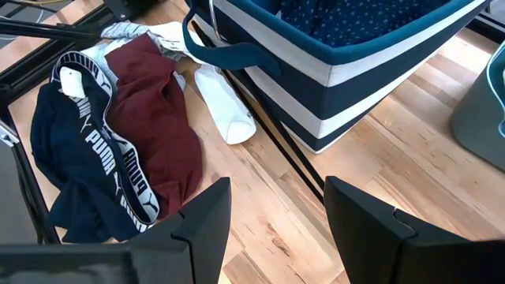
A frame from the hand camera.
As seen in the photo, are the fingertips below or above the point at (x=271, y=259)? above
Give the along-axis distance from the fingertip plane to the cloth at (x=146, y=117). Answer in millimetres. 310mm
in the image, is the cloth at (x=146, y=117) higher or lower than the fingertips higher
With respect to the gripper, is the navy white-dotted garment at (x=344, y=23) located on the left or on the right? right
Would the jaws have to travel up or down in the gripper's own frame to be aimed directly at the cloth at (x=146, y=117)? down
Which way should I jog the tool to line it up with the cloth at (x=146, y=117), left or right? left
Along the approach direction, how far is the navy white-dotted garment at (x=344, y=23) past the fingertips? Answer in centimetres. 31cm
